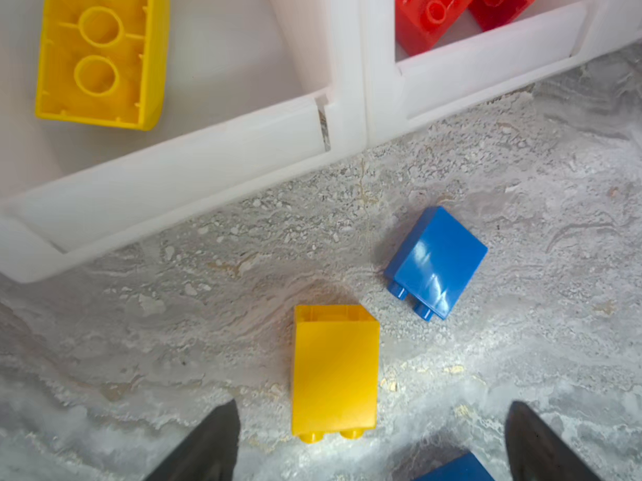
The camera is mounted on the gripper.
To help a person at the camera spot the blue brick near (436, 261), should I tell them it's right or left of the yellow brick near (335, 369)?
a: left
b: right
b: right
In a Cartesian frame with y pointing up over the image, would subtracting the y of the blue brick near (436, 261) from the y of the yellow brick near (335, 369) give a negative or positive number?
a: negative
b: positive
a: negative
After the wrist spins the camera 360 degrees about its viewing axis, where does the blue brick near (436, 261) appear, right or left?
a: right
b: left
a: right
